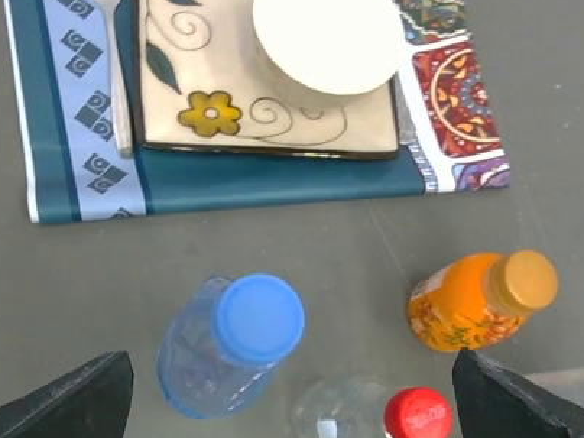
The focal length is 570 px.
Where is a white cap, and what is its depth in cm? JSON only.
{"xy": [325, 23], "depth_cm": 41.1}
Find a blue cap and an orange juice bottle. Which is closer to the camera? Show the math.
Blue cap: at (258, 327), depth ≈ 19.6 cm
Orange juice bottle: at (476, 302), depth ≈ 37.5 cm
Depths: 19.6 < 37.5
Closer to the camera: blue cap
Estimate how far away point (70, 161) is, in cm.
41.4
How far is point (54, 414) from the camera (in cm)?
10.5
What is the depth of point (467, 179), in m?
0.490
